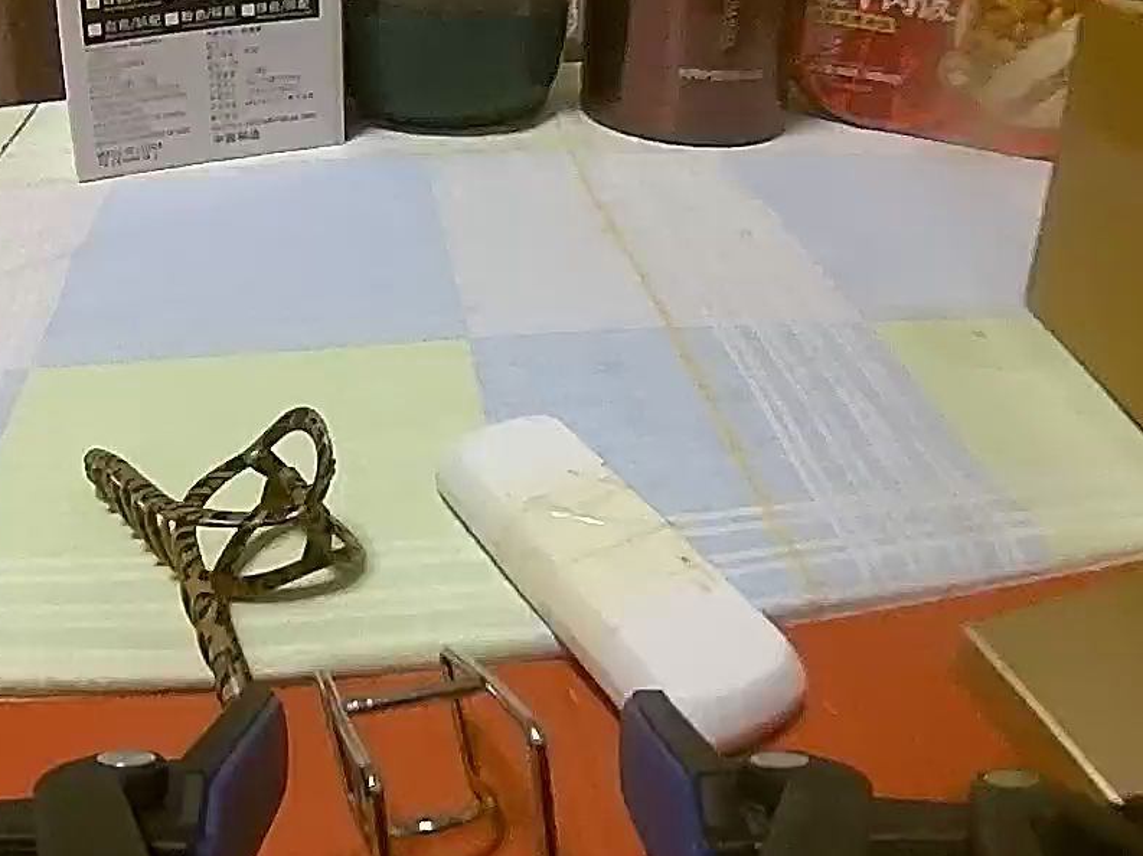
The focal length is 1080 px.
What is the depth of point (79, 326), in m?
0.362
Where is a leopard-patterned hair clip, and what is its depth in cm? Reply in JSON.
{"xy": [288, 500], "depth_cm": 26.3}
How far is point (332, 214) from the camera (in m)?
0.438
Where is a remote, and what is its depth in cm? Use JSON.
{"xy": [594, 558], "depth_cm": 24.6}
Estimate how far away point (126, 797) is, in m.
0.095
